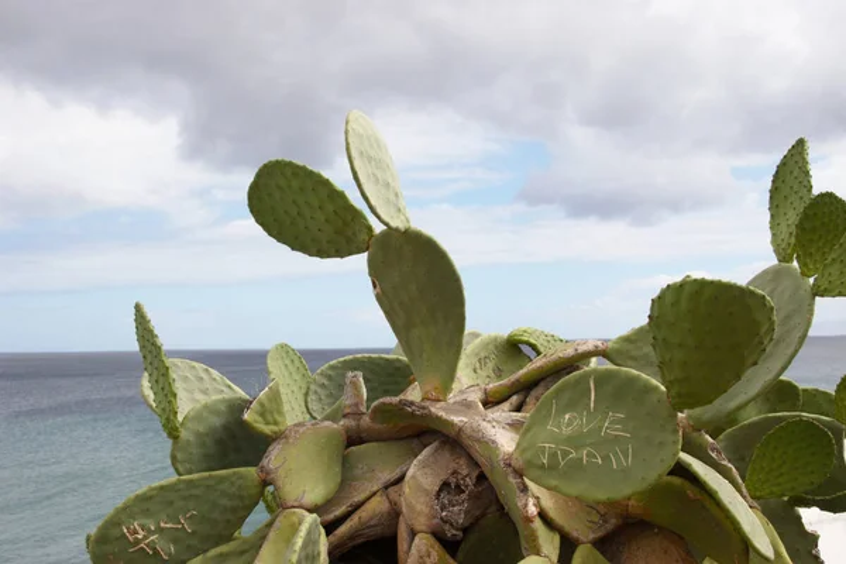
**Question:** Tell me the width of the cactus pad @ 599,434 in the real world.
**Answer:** Around 0.8 ft

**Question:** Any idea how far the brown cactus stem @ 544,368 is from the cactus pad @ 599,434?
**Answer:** Around 1.2 ft

